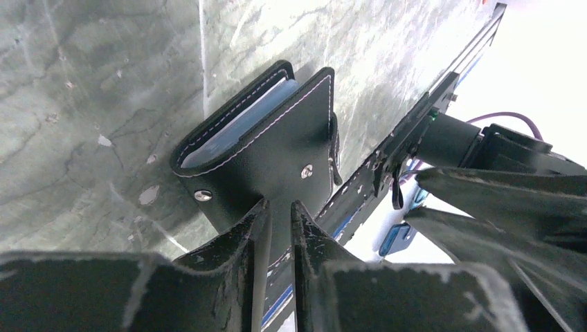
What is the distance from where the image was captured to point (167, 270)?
37 millimetres

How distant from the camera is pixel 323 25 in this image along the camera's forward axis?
14.5 cm

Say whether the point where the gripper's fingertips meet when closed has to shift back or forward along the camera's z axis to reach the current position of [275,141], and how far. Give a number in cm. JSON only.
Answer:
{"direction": "back", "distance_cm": 2.4}

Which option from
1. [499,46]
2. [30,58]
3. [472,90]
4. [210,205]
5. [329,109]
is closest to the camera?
[30,58]

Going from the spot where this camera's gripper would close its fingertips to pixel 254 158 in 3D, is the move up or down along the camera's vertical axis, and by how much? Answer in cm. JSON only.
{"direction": "up", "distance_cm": 2.1}

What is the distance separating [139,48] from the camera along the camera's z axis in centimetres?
8.6

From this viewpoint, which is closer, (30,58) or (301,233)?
(30,58)

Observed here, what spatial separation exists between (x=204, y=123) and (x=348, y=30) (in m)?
0.099

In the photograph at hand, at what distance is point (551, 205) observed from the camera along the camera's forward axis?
10.4 cm

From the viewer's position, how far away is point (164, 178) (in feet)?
0.373

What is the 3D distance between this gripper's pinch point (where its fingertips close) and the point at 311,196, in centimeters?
4.3

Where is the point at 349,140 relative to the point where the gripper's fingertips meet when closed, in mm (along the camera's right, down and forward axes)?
(51, -39, 85)

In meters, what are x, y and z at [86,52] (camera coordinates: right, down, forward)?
(-0.053, -0.030, 0.076)

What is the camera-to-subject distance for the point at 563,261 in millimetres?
95

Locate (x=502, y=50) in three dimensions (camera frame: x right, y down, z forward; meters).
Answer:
(0.370, -0.207, 0.522)

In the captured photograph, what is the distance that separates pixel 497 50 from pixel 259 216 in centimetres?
60.3

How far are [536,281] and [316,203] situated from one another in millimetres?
119

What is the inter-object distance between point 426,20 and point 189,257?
0.841ft

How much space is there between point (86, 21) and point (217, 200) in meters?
0.070

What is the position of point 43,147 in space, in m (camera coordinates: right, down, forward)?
(-0.066, -0.005, 0.079)

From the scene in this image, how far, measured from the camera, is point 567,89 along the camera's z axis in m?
0.487

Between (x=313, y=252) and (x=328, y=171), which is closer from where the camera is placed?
(x=313, y=252)

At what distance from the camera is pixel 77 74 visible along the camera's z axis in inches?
3.02

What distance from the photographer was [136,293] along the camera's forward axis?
3.2 centimetres

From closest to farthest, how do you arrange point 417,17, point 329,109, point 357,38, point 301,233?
point 301,233 → point 329,109 → point 357,38 → point 417,17

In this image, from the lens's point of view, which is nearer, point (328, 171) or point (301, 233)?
point (301, 233)

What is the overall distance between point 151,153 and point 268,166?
47mm
